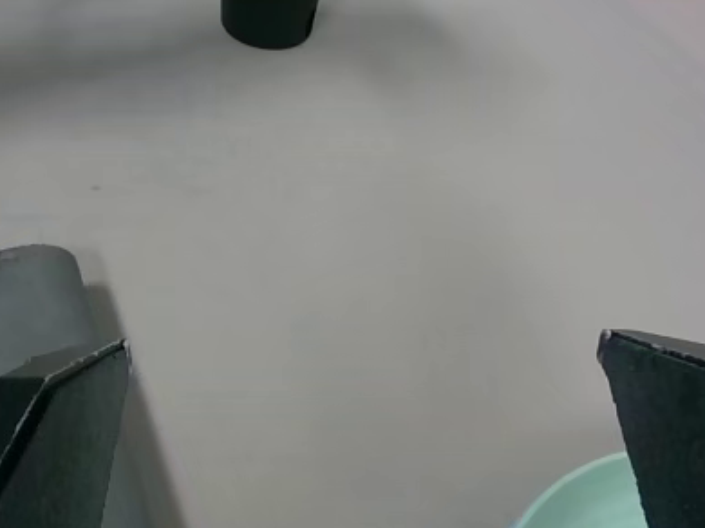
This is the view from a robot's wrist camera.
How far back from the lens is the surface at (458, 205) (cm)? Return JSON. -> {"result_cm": 36.3}
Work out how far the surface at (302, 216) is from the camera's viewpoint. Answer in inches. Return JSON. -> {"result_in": 13.2}
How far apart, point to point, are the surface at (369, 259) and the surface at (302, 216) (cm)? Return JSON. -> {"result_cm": 3.8}
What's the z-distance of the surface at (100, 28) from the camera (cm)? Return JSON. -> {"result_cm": 39.9}
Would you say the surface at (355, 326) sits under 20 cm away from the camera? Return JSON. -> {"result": false}
